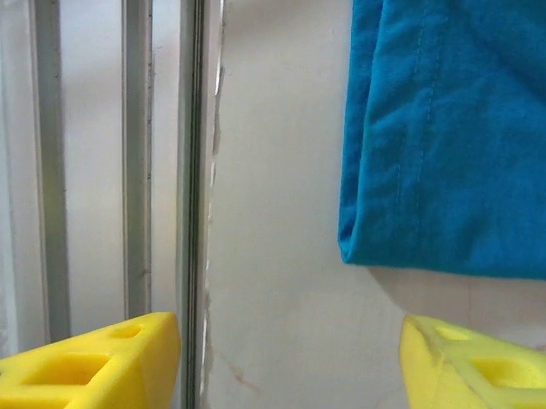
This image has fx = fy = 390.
Input: Say whether the teal cloth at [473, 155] is left of the gripper. Yes or no?
Output: No.
Input: For alignment with the teal cloth, how much vertical motion in the tool frame does the gripper need in cm?
Output: 3 centimetres up.
Input: Moving forward 2.4 centimetres along where it's aimed, does the hand stay short of the teal cloth? Yes or no?
Output: Yes.
